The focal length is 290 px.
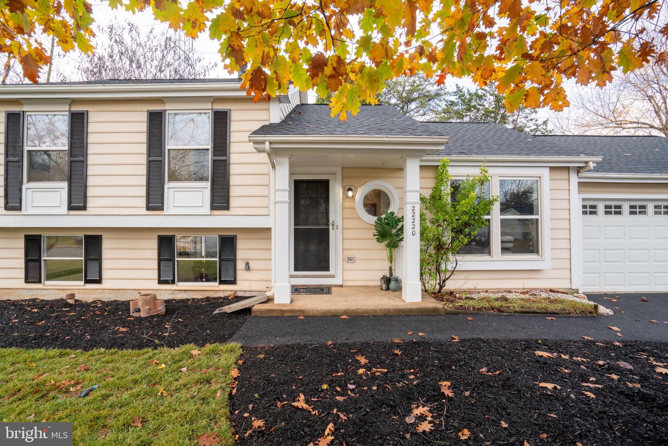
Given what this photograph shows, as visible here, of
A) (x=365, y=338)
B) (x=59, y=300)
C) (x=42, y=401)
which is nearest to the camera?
(x=42, y=401)

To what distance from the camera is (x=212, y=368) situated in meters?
2.80

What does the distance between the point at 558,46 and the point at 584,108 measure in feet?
48.3

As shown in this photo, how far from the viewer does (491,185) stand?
5781 millimetres

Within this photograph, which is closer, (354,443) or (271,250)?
(354,443)

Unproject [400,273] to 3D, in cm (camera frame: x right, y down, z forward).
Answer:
(129, 98, 553)

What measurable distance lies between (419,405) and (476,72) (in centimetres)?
330

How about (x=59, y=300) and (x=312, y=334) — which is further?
(x=59, y=300)

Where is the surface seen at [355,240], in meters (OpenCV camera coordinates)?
(0.43, 0.36, 5.73)

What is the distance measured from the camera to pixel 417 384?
96.0 inches

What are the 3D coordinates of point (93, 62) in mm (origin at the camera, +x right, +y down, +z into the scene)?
(-10213, -6830, 12141)

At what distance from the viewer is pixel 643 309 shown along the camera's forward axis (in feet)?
16.0

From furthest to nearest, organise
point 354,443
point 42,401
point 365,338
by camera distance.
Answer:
point 365,338 > point 42,401 > point 354,443

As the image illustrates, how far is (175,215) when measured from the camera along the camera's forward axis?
5387mm

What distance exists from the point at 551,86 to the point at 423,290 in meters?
3.82

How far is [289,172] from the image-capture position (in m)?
5.84

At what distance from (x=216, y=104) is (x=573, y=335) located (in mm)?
6768

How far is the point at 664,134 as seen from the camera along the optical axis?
1212 cm

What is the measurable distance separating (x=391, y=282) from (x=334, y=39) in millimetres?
4066

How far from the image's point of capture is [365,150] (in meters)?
4.56

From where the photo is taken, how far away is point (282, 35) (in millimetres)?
2443

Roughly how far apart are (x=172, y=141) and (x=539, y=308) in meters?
7.12

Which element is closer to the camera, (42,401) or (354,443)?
(354,443)
